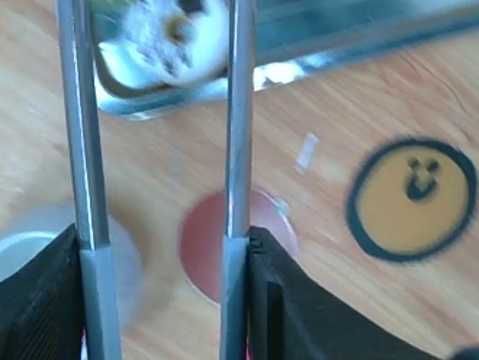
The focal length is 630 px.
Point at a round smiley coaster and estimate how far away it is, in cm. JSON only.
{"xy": [417, 183], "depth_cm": 41.7}
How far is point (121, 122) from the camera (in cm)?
42.3
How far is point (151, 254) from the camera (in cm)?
42.8
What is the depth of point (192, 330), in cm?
43.0
